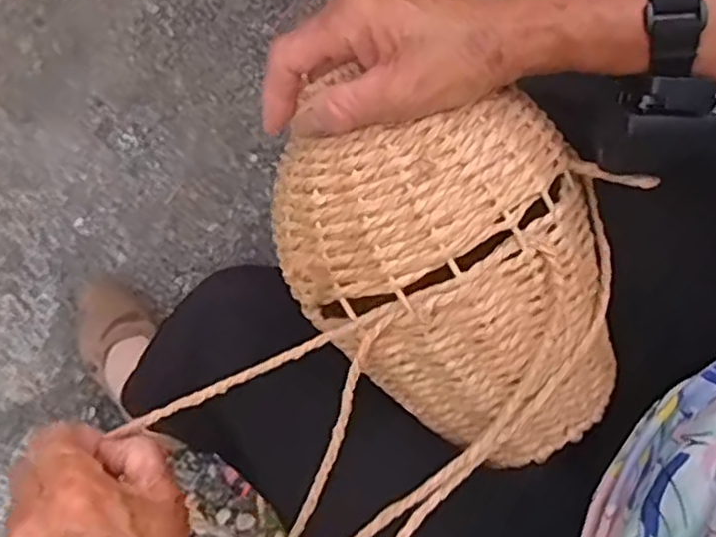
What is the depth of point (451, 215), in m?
0.319
